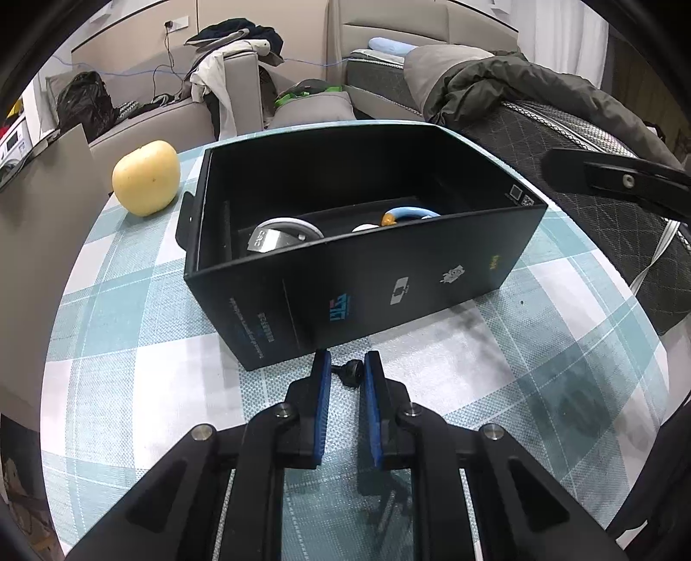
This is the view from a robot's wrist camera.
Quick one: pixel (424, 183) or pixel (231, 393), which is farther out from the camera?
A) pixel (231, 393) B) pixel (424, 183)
B)
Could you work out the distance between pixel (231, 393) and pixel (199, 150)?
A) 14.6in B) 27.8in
A)
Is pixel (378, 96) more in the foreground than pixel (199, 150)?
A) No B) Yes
A)
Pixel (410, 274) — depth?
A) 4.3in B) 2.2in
A)
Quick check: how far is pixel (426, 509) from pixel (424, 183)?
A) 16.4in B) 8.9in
B)
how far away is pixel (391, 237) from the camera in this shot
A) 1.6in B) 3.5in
B)
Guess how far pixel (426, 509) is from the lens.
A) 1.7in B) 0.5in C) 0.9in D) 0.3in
A)
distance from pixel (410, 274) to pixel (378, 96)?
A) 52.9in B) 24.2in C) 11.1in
A)
